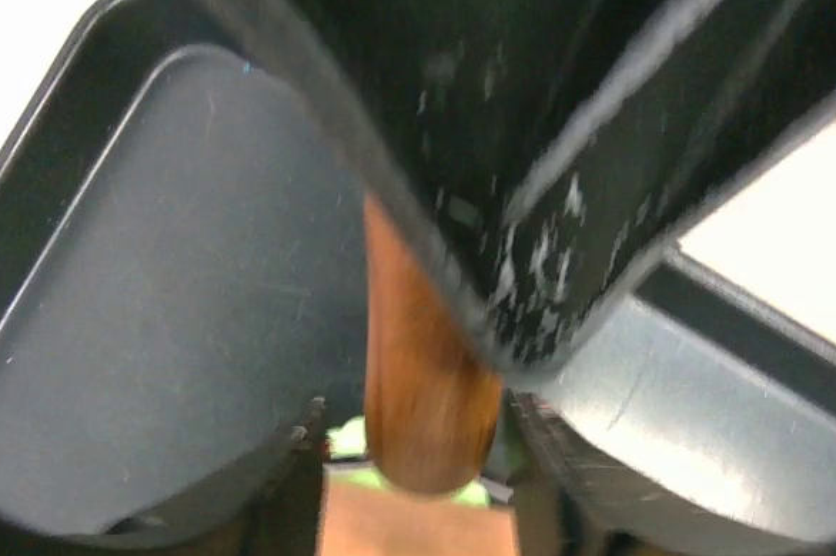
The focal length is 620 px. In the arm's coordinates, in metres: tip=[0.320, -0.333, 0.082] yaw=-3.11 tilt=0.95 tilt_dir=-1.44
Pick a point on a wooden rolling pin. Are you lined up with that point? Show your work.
Wooden rolling pin: pixel (431, 387)
Spot straight below the gripper: (426, 409)
Error right in the image ≈ 0.006 m
Error up in the image ≈ 0.006 m
Image right, in the arm's axes = (cos(yaw), sin(yaw)) = (cos(-3.11), sin(-3.11)) = (-1.000, -0.032)
Image up, in the arm's axes = (-sin(yaw), cos(yaw)) = (0.032, -1.000)
Move = error right * image right + error up * image up = 0.006 * (-1.000, -0.032) + 0.006 * (0.032, -1.000) = (-0.006, -0.006) m
Target = tip + move = (0.320, -0.333) + (-0.006, -0.006) = (0.314, -0.339) m
Distance to move = sqrt((-0.006)^2 + (-0.006)^2) = 0.008 m
Lined up (within 0.02 m)? 0.008 < 0.02, so yes
